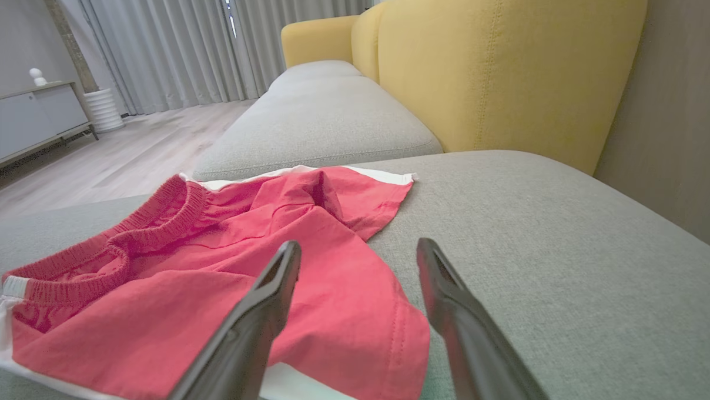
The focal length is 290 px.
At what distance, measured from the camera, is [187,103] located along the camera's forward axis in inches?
136.69

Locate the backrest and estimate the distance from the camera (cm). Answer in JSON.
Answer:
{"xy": [495, 67], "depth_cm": 52.3}

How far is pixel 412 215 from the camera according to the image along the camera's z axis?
29.0 centimetres

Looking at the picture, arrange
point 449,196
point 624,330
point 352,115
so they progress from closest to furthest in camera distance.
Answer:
1. point 624,330
2. point 449,196
3. point 352,115

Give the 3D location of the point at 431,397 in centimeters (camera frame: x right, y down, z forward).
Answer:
(4.0, 10.4, 14.3)

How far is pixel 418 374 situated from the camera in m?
0.132

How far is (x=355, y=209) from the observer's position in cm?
28.7

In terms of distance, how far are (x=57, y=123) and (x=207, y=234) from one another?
9.440 ft

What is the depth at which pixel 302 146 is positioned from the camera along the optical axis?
62.3cm

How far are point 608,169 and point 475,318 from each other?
73.7 centimetres

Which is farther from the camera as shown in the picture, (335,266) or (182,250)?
(182,250)

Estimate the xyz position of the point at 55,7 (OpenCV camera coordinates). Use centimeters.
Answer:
(-250.7, -162.3, 238.1)

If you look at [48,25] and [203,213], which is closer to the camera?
[203,213]

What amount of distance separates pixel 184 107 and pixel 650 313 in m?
4.143

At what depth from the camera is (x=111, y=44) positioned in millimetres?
3116

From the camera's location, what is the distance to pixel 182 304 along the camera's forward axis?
6.75 inches

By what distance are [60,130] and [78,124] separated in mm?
203

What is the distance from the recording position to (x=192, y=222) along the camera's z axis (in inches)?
10.21
